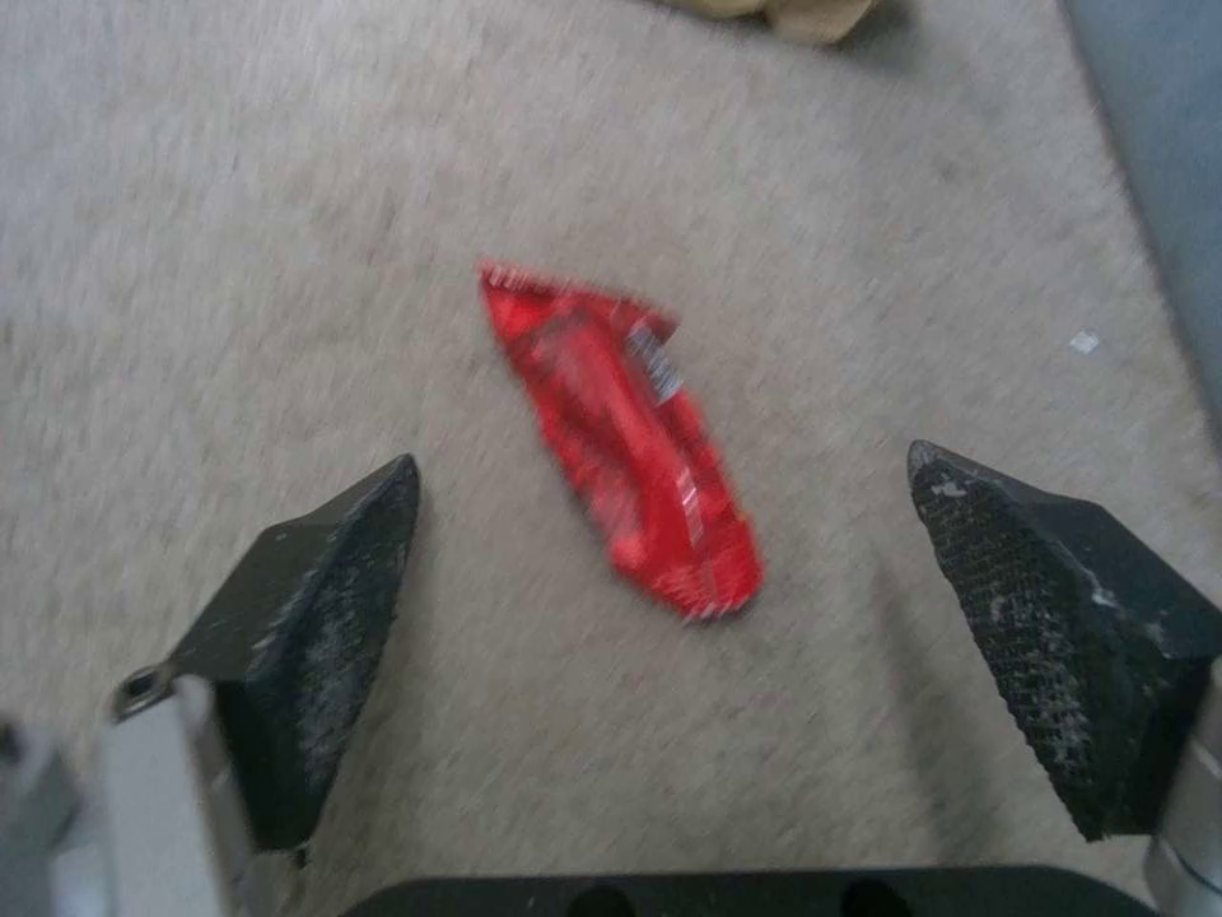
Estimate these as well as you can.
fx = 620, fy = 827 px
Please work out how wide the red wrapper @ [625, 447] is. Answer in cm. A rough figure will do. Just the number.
3
